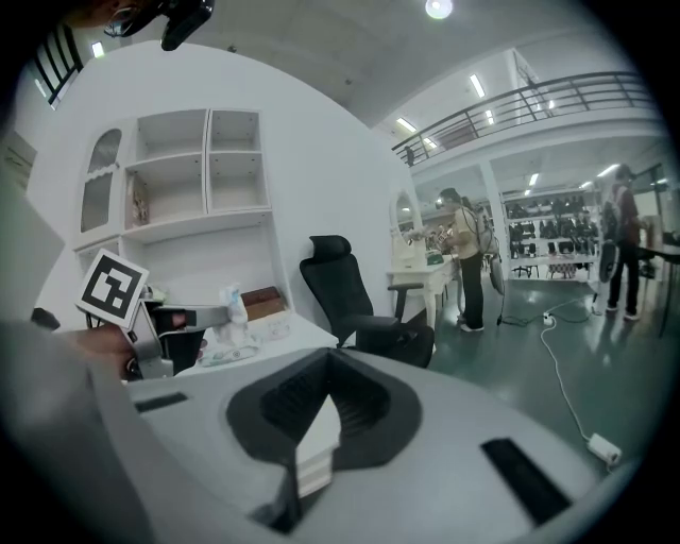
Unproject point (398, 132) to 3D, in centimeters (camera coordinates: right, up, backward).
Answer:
(171.0, 380.2, -340.2)

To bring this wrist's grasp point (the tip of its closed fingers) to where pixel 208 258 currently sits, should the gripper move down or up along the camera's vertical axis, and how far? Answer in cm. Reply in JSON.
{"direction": "up", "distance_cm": 12.0}

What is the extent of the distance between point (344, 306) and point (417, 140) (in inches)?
175.86

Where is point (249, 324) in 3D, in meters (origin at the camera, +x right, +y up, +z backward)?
(-0.386, -0.236, -0.642)

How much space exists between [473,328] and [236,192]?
7.641 ft

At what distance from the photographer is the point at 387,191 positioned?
1.539 metres

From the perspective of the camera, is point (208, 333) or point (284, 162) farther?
point (284, 162)

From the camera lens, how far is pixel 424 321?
1.737 meters

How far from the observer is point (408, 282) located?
4.352ft

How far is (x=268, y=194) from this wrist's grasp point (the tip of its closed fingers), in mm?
761

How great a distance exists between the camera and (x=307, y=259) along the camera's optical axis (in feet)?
3.025

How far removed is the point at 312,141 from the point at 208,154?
82.5 centimetres

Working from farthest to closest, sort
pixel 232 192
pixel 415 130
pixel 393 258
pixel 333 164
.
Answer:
1. pixel 415 130
2. pixel 393 258
3. pixel 333 164
4. pixel 232 192

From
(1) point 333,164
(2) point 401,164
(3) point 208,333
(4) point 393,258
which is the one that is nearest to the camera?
(3) point 208,333

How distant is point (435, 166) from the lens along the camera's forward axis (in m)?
2.900

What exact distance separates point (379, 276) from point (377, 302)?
9.03 inches

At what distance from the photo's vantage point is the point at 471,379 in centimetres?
80.4

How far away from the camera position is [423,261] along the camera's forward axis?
4.207 feet

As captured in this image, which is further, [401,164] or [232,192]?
[401,164]

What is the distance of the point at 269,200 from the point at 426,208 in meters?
4.399

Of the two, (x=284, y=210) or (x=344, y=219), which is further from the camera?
(x=344, y=219)

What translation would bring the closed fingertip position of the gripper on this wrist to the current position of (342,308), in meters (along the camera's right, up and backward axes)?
(0.045, -0.172, -0.844)

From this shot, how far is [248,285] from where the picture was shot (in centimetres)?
82.8

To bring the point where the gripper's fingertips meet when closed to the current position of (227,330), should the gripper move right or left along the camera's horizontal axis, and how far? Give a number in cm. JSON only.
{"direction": "left", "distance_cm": 15.1}

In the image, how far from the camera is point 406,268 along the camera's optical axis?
4.592 ft

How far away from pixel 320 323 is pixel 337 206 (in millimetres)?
856

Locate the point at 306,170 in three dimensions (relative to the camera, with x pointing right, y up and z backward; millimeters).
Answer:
(-210, 712, -1014)
